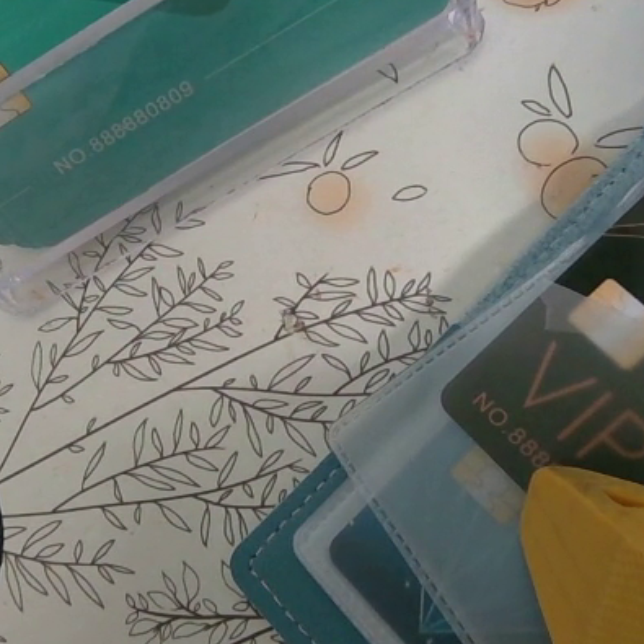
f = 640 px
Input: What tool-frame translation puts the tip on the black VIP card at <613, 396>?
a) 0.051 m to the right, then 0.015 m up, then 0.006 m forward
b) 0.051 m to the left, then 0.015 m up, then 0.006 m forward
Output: a) 0.051 m to the right, then 0.015 m up, then 0.006 m forward
